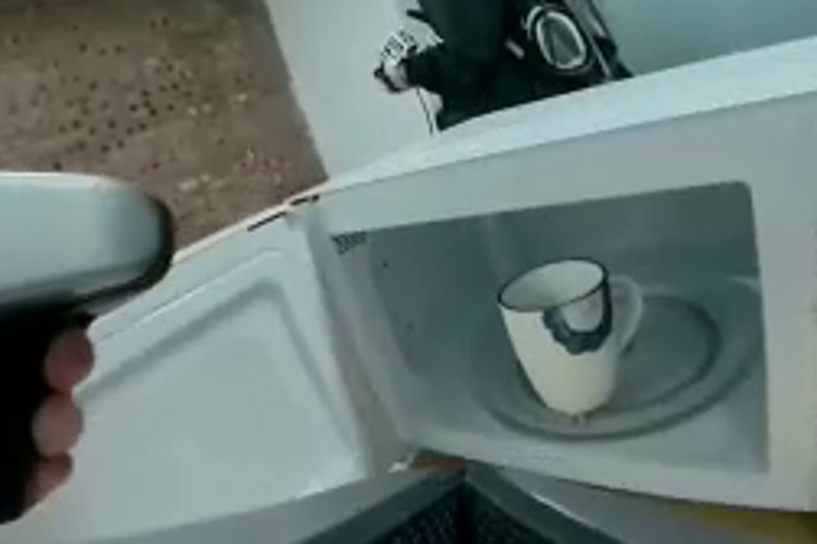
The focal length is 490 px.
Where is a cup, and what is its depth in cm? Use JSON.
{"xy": [571, 317], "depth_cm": 30.8}
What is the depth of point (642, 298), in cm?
47.6
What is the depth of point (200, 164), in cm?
285.8
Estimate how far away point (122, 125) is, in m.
2.477
